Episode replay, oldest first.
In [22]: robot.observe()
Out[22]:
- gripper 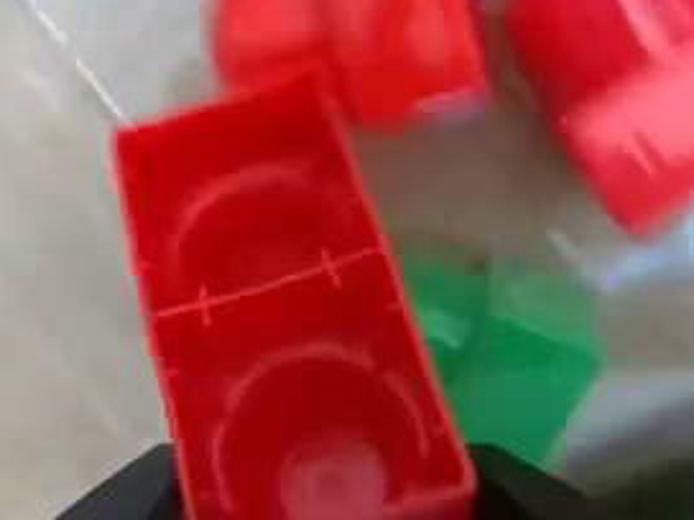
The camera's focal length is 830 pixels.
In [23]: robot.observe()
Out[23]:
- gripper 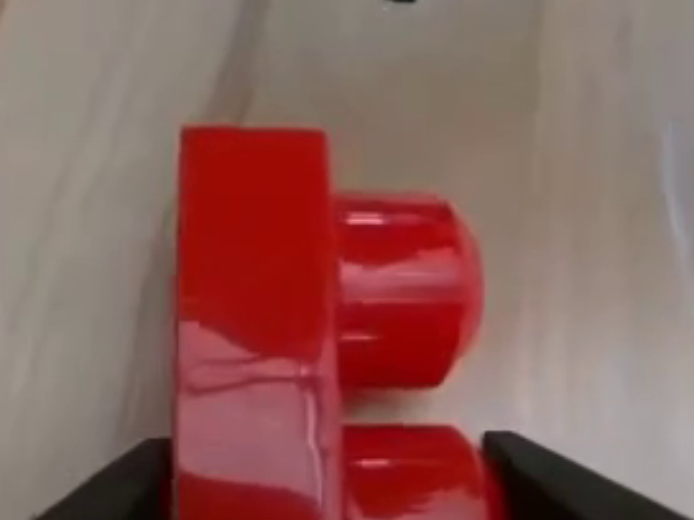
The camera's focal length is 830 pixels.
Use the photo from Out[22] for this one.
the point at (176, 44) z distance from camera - 15.4cm
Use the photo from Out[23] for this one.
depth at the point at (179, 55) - 14.4cm
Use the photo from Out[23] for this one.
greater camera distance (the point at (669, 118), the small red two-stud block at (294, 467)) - the point at (669, 118)
